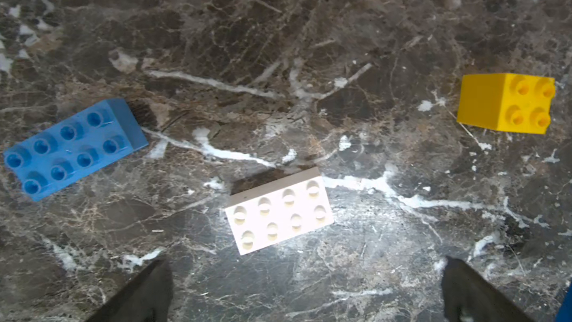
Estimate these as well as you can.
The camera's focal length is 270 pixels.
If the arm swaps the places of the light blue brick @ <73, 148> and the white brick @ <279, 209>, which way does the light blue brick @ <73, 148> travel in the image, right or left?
right
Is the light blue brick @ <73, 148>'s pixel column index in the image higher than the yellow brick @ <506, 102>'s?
no
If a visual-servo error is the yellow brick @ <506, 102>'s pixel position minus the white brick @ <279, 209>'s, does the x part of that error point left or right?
right
